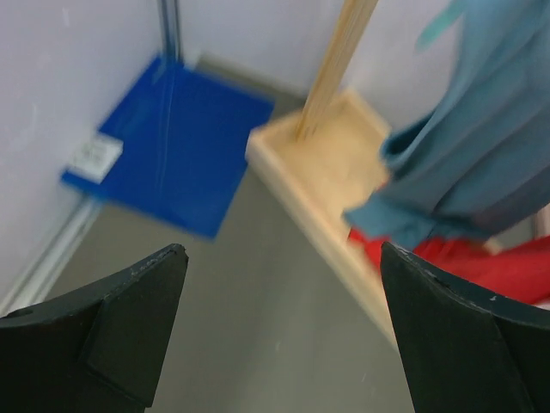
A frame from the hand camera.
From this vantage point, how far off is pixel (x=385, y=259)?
141 millimetres
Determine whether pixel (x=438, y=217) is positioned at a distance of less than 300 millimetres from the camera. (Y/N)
N
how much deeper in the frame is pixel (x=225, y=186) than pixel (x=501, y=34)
268 millimetres
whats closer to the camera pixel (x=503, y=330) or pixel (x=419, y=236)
Pixel (x=503, y=330)
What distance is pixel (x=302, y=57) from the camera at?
628 millimetres
